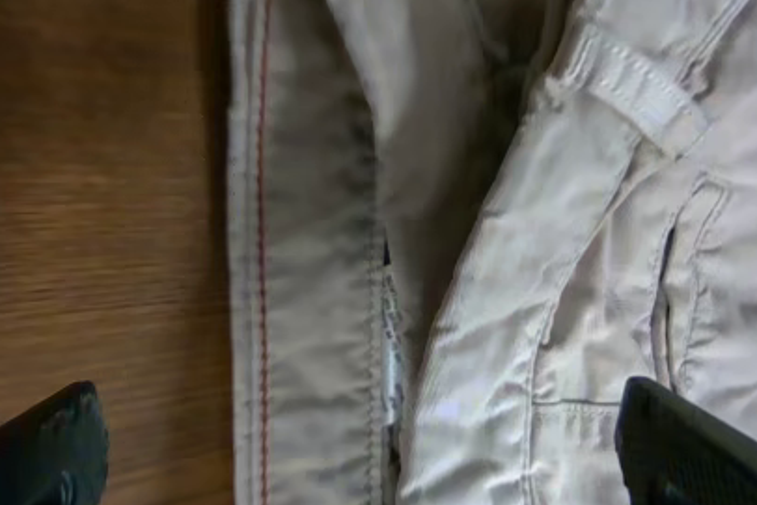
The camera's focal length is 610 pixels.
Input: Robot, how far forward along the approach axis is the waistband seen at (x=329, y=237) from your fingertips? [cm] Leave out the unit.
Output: 6.2
